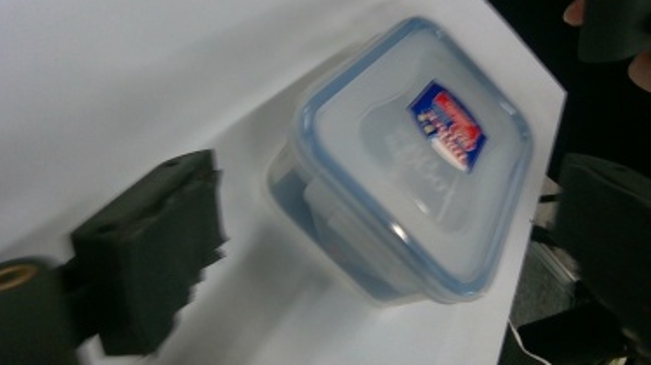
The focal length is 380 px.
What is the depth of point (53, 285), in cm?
5.6
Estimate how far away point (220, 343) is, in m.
0.126
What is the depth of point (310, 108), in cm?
12.6
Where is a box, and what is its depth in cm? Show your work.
Position in the image: (399, 169)
Edges: (323, 81), (499, 257)
Size in the image = √((499 − 323)² + (257 − 81)²) = 249 px
Physical size ≈ 9.2 cm
Distance from the camera = focal length × physical size / size in the image = 380 × 9.2 / 249 = 14.0 cm
